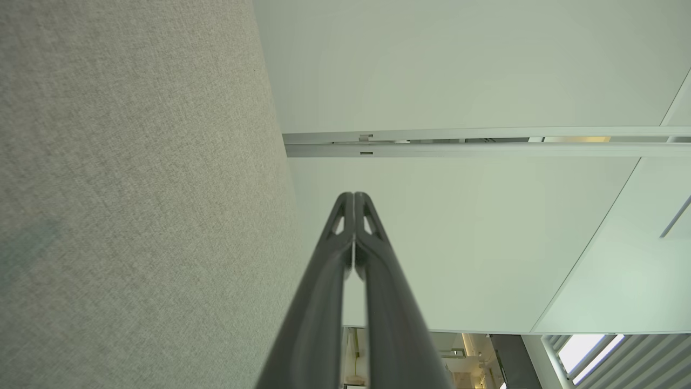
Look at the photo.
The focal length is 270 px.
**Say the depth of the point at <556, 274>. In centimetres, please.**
Maybe 96.3 cm.

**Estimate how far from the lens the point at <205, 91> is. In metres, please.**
The point at <205, 91> sits about 0.219 m away.

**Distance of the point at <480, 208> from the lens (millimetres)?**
That's 819 mm.

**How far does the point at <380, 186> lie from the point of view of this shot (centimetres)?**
79.7 cm, roughly.

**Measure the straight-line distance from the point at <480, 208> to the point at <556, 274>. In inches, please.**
About 18.8 in, straight-line.

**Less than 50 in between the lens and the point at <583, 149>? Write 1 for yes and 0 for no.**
1

